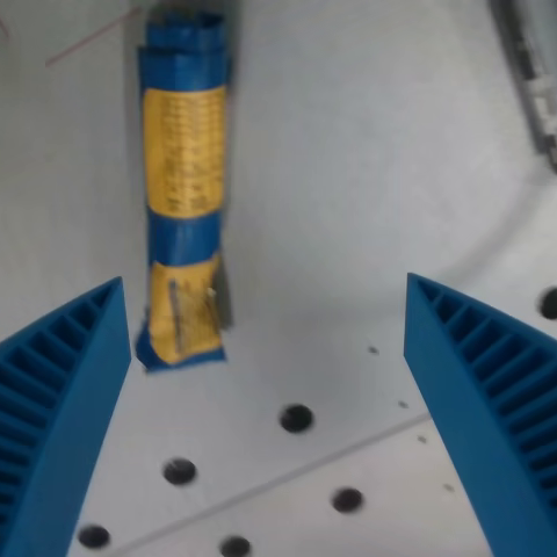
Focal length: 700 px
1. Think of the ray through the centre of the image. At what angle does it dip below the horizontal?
about 65 degrees
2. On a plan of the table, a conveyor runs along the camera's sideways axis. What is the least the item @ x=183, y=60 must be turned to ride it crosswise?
about 8 degrees
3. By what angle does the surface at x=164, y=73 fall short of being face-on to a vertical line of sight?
about 35 degrees
